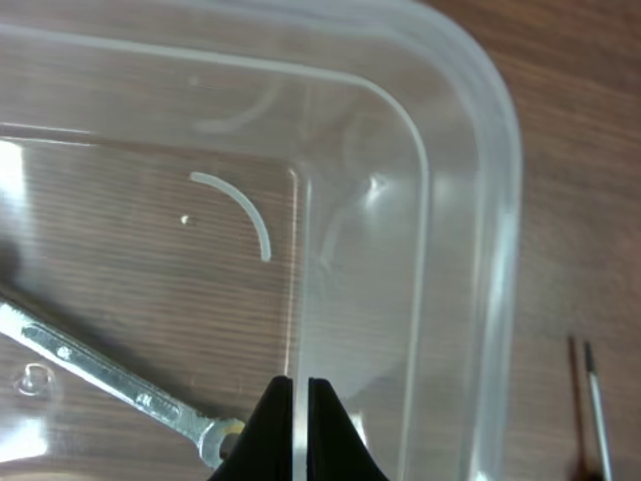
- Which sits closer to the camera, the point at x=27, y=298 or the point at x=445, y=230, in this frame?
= point at x=27, y=298
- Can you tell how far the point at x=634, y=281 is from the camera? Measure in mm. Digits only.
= 185
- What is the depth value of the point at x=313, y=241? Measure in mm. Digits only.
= 154
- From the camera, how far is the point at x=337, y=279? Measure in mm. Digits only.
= 158
